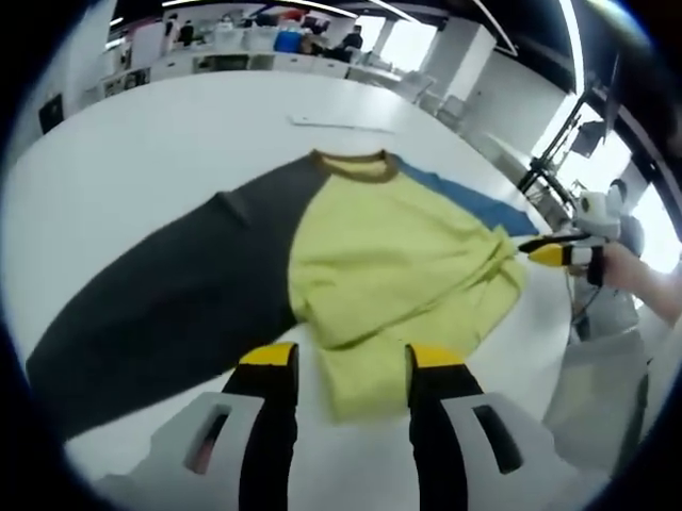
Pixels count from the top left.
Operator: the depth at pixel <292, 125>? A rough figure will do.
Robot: That's 34 cm.
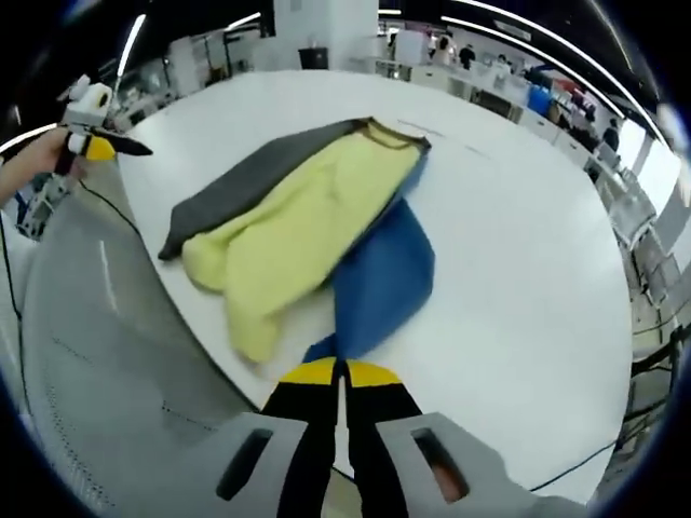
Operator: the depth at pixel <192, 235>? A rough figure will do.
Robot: That's 23 cm.
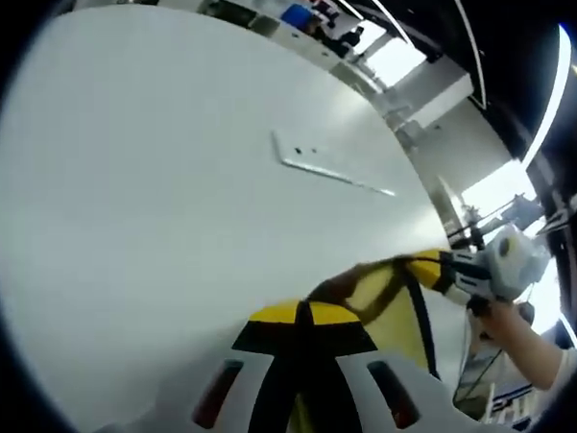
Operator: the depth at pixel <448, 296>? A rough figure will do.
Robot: That's 17 cm.
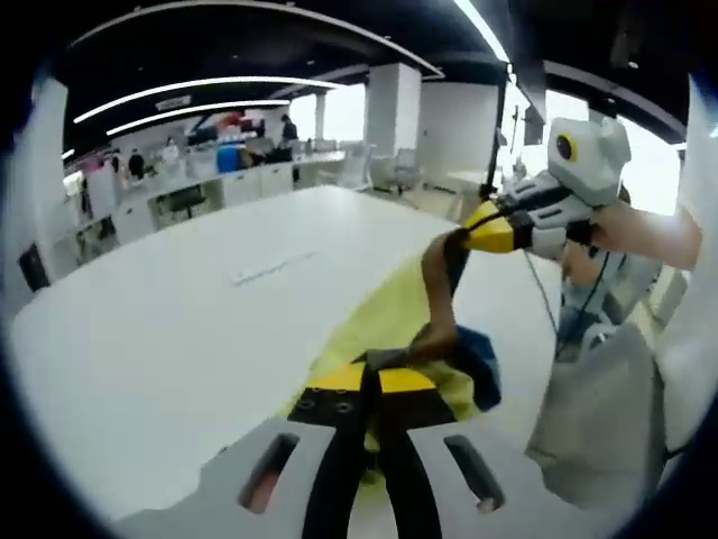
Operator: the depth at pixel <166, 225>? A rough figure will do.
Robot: That's 221 cm.
